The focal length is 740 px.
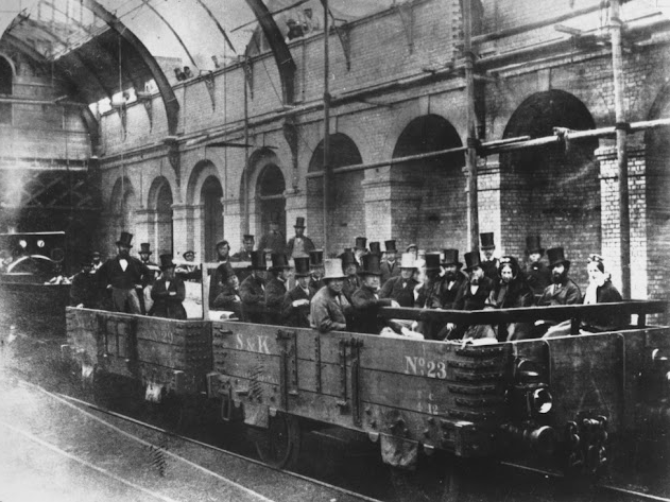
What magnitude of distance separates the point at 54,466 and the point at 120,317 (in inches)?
92.3

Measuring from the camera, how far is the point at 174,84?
17.5m

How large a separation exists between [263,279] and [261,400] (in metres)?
2.12

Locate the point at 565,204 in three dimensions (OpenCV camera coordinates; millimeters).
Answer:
(3925, -796, 12690)

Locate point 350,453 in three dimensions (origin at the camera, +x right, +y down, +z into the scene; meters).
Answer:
(0.16, 2.09, 7.68)

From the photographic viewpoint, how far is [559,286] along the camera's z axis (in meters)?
8.35

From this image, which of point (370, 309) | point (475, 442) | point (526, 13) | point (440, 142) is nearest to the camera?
point (475, 442)

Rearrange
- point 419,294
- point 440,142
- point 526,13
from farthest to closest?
point 440,142, point 526,13, point 419,294

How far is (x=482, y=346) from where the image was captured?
4751 millimetres

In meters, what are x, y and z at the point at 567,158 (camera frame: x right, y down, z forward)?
(3.94, -1.57, 12.64)

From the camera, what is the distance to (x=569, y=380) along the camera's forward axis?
5.18m

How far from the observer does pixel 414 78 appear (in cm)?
1363

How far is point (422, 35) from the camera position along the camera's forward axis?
13.6 m

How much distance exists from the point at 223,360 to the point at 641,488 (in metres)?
4.01

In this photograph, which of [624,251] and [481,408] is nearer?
[481,408]

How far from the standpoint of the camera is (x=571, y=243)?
12.5 meters

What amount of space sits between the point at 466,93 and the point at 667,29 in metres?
3.38

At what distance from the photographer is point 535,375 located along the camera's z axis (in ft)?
15.7

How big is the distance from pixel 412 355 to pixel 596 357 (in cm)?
135

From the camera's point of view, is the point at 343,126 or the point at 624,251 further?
the point at 343,126

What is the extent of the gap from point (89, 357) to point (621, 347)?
22.8 ft

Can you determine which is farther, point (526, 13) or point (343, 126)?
point (343, 126)

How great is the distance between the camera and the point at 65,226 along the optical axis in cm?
1480
